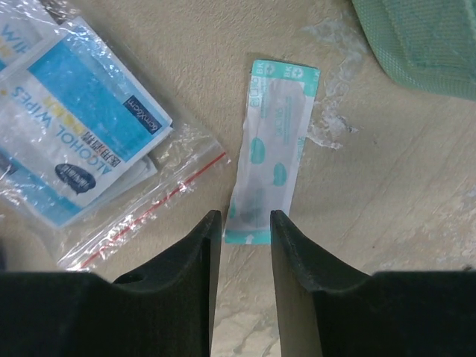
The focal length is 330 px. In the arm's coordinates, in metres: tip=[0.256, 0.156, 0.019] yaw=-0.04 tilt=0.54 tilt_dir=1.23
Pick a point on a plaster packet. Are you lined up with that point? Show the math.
Plaster packet: pixel (283, 84)
Spot straight below the gripper: (241, 204)
Offset right in the picture ~ 0.018 m
Offset up in the picture ~ 0.058 m
Picture right, in the arm's axes = (cos(yaw), sin(yaw)) = (cos(-0.04), sin(-0.04)) = (0.999, -0.040)
Picture up, in the arm's axes = (-sin(yaw), cos(yaw)) = (0.040, 0.999)
Move = offset right * picture right + offset up * picture up = 0.018 * (0.999, -0.040) + 0.058 * (0.040, 0.999) = (0.020, 0.057) m
Target = tip + move = (0.256, 0.156) + (0.020, 0.057) = (0.276, 0.213) m
Distance to move = sqrt(0.020**2 + 0.057**2) = 0.060 m
Lined up (within 0.02 m)? 0.060 >= 0.02, so no
